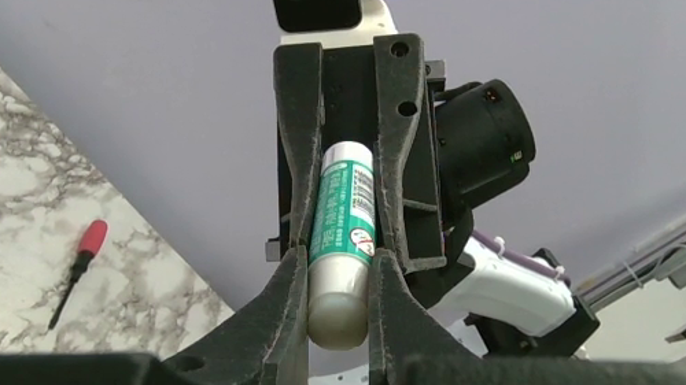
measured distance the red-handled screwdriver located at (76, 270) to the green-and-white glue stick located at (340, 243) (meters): 0.56
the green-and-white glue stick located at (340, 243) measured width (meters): 0.02
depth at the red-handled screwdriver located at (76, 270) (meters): 0.60
